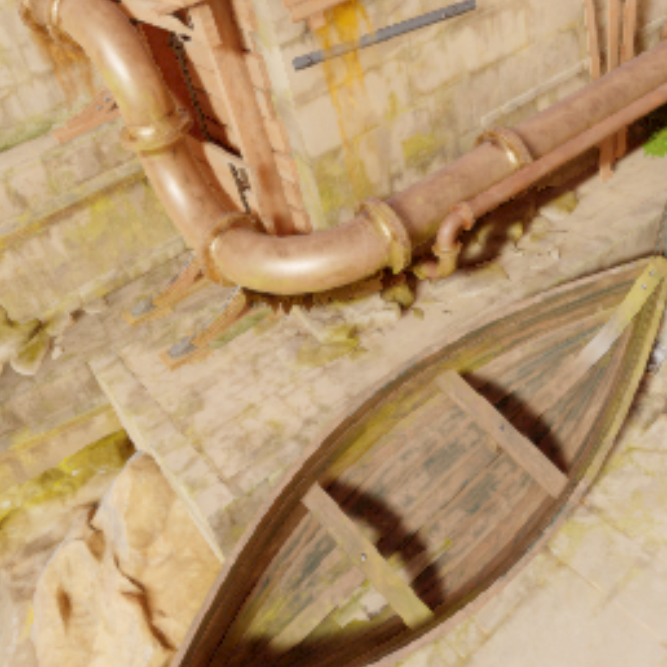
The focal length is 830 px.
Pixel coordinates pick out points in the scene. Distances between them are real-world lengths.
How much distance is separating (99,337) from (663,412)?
573cm

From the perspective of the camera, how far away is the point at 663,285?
7118 mm

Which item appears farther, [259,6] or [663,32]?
[663,32]

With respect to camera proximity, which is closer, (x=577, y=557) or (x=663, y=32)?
(x=577, y=557)

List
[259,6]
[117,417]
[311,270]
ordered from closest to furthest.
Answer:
[259,6]
[311,270]
[117,417]

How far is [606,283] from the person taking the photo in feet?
24.0

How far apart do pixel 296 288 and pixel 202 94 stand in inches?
100

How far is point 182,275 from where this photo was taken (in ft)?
30.3

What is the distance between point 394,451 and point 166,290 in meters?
3.32

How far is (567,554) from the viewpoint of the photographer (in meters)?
6.88

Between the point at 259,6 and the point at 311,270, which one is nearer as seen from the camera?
the point at 259,6

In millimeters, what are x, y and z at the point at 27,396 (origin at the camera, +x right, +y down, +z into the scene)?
(-3232, 637, 8623)

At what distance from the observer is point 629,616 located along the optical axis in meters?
6.40

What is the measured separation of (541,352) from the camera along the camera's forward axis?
774 cm

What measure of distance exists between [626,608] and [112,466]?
17.1 ft

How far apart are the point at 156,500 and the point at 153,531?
10.9 inches

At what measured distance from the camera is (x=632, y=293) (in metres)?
7.42

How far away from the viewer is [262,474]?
6.96 metres

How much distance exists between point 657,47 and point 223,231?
497 cm

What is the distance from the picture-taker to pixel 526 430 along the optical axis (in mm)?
7671

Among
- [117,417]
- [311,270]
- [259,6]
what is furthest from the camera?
[117,417]

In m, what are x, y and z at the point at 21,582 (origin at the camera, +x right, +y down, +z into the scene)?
(-3.13, 2.46, 8.33)

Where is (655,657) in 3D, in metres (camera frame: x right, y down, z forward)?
(2.27, 2.28, 6.15)
